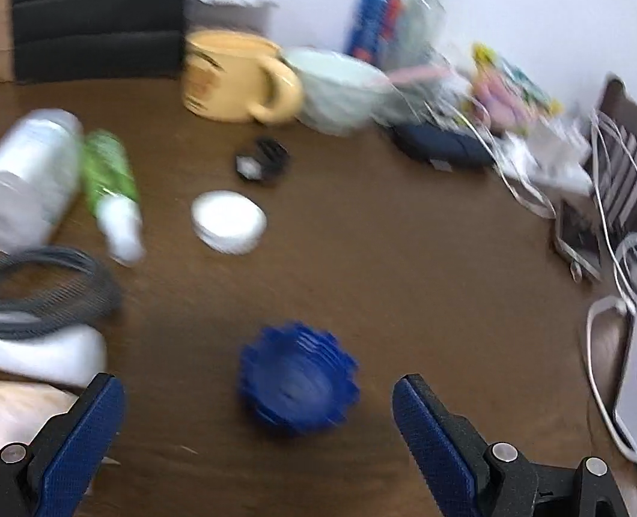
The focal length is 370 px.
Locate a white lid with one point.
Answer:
(228, 219)

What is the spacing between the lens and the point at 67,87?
0.35 meters

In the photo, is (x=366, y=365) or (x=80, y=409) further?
(x=366, y=365)

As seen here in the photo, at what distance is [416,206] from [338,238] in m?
0.10

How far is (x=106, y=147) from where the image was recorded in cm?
22.3

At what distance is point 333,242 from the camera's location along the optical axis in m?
0.25

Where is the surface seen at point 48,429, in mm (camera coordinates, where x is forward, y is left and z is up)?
(64, 63, -41)

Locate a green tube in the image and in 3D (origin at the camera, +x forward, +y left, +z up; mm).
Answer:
[113, 184], at (204, 127, 48)

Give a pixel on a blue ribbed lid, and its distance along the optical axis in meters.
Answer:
(298, 386), 0.155 meters

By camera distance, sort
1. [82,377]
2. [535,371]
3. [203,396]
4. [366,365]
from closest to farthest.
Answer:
[82,377] → [203,396] → [366,365] → [535,371]

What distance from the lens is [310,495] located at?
0.452 feet

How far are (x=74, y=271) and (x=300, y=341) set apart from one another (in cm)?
13.6

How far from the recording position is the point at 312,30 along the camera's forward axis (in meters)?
0.50

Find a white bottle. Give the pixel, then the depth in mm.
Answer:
[26,177], 148 mm

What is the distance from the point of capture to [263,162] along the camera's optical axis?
277mm

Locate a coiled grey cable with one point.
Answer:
(26,292)

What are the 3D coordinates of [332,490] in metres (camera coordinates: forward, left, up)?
(0.142, -0.010, -0.103)

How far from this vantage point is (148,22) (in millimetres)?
351

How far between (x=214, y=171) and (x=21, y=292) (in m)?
0.17

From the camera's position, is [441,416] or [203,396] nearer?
[441,416]

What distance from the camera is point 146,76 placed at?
39.8 cm

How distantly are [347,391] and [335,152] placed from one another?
0.25 meters

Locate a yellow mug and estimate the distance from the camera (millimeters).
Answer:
(235, 76), 312 millimeters
